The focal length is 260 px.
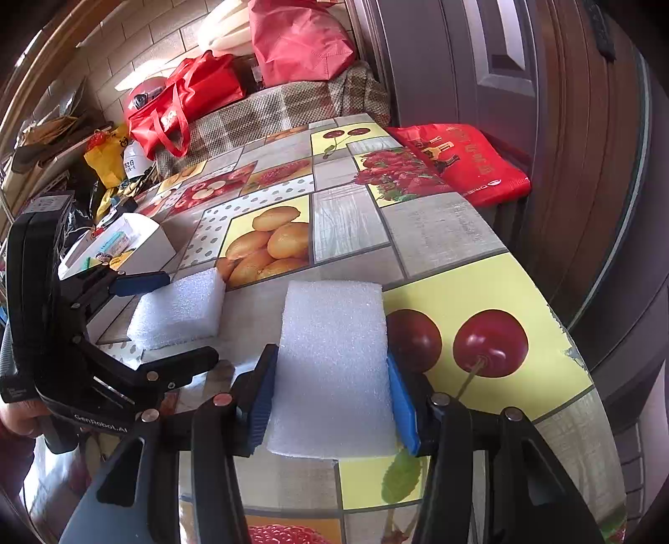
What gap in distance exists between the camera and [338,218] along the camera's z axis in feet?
0.724

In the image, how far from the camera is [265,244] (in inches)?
8.94

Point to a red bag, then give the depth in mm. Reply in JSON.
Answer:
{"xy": [464, 163], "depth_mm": 452}

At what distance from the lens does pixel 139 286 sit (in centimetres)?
18.0

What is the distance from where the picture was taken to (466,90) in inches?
17.69

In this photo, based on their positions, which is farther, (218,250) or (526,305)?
(218,250)

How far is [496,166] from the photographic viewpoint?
0.407 meters

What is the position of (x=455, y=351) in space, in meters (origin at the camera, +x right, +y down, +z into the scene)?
(0.063, 0.034, 0.117)

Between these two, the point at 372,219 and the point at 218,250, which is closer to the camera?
the point at 372,219

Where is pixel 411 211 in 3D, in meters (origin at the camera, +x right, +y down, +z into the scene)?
(0.065, -0.058, 0.197)

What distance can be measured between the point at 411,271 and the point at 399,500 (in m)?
0.131

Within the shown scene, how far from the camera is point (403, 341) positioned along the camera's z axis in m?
0.131

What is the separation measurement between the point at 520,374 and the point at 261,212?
27.6cm

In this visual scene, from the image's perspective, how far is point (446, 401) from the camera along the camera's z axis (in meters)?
0.074

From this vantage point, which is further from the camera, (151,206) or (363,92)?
(363,92)

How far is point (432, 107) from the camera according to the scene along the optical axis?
0.538 metres

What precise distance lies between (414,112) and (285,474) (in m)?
0.755

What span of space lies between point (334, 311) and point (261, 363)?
0.143ft
